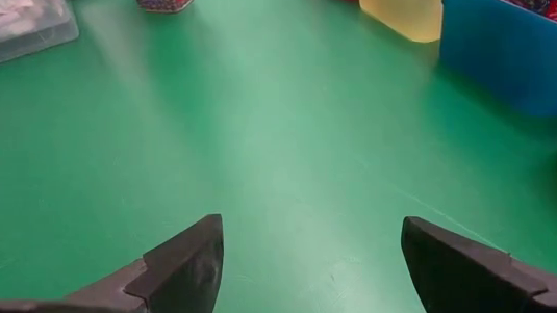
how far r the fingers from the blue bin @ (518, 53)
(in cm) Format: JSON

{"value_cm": 20.8}

